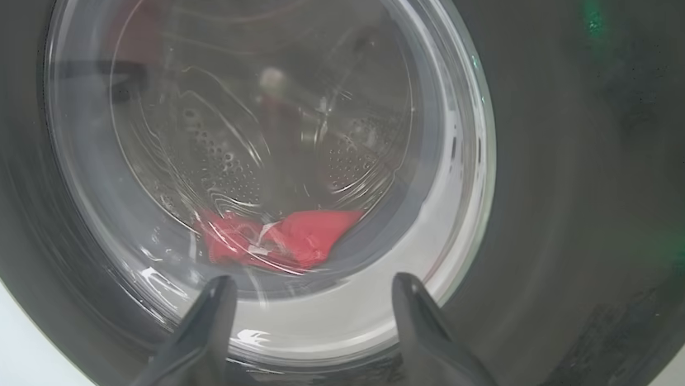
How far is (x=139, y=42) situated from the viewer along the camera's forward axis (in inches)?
12.97

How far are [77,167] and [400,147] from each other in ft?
0.913

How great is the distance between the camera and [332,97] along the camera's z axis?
0.370 metres

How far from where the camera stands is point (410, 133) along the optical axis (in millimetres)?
359

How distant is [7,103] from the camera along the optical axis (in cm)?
28.0

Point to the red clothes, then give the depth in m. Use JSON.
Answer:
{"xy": [281, 235], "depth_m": 0.415}

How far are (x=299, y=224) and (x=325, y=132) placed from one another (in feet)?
0.320

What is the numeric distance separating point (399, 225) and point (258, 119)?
164mm

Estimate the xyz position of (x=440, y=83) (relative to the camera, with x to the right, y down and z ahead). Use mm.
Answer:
(75, -83, 329)

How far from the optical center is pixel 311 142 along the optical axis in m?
0.390

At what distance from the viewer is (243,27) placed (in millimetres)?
340

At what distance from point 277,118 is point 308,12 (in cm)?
9.3

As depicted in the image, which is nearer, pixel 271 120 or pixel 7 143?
pixel 7 143

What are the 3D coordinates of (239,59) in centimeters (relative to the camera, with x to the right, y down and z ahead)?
(-8.8, -11.3, 35.6)

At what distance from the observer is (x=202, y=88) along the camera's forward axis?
0.366 meters

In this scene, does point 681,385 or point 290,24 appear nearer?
point 290,24

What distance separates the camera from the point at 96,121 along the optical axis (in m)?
0.335
